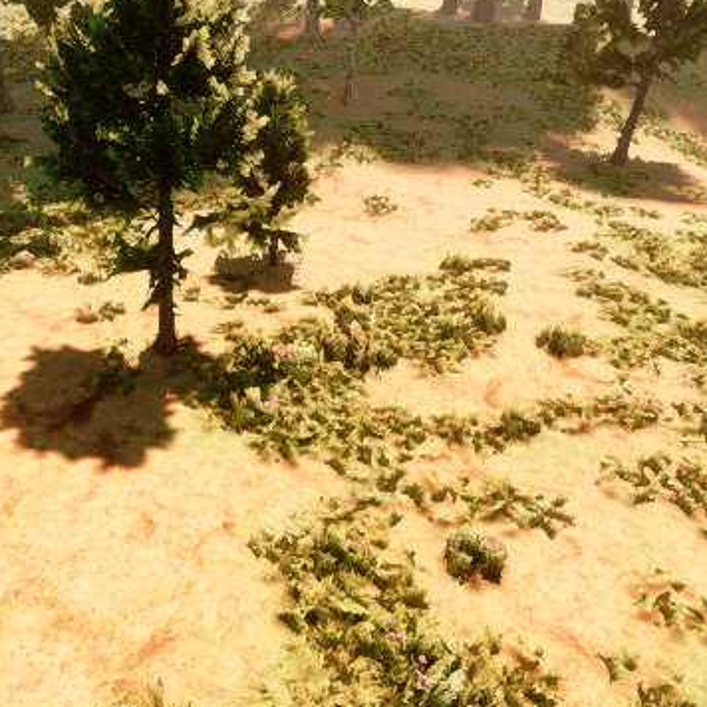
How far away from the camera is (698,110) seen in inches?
1119

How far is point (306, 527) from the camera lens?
20.6 ft

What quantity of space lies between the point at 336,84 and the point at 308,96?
2.20 meters

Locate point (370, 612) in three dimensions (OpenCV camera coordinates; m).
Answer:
(0.11, 2.18, 5.39)

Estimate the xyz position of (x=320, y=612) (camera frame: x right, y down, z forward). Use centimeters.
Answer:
(-30, 216, 527)

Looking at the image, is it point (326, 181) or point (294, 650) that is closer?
point (294, 650)

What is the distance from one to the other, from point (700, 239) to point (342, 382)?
32.9 feet

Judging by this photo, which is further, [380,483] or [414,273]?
[414,273]

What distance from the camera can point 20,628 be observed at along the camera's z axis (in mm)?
4562

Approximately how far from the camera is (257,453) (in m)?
7.27

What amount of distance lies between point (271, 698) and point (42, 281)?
9455mm

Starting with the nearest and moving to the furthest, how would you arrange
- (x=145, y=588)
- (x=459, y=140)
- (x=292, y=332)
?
(x=145, y=588)
(x=292, y=332)
(x=459, y=140)

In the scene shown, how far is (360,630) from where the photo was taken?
17.6ft

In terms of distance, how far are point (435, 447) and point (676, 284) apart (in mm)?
7395

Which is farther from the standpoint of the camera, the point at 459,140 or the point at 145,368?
the point at 459,140

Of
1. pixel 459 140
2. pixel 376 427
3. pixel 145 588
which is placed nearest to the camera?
pixel 145 588

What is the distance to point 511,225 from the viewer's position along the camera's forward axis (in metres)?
15.7

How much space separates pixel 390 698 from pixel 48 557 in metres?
3.11

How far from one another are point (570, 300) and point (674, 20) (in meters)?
14.2

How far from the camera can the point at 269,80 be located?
11.4m

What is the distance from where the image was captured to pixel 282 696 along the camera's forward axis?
4677mm

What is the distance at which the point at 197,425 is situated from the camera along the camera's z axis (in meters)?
7.65

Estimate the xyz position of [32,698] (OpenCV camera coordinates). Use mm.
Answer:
(-2272, 2446, 4128)
